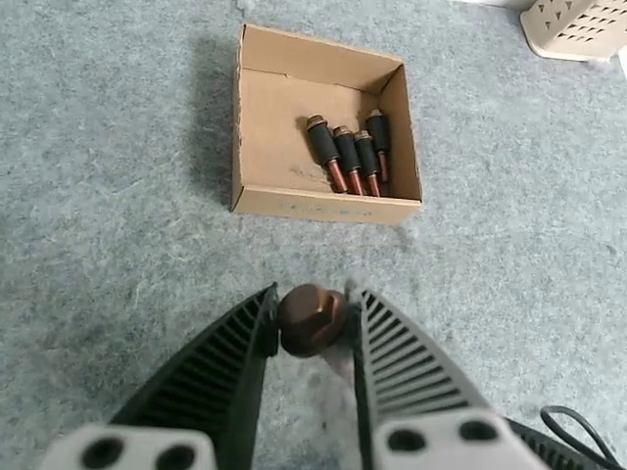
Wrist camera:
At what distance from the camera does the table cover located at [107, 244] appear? I'd say 32.7 cm.
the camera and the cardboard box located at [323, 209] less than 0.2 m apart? no
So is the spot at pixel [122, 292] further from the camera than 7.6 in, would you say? yes
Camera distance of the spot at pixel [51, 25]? Close to 37.0 cm.
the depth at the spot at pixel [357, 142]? About 41.4 cm from the camera.
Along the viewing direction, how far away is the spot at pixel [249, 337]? I'd estimate 11.1 cm.
